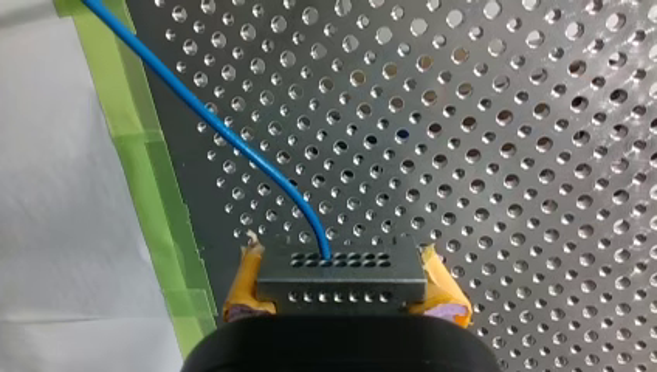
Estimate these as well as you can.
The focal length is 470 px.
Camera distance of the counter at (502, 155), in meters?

I'd estimate 0.285 m.

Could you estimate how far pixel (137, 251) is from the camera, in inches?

Estimated at 14.6 in.

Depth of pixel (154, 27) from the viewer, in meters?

The depth is 0.295 m.

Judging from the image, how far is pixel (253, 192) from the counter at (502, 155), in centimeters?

The distance is about 16.6 cm.

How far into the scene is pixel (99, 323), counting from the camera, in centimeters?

Looks like 41.4 cm.

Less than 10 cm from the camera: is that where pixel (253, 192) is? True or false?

False.

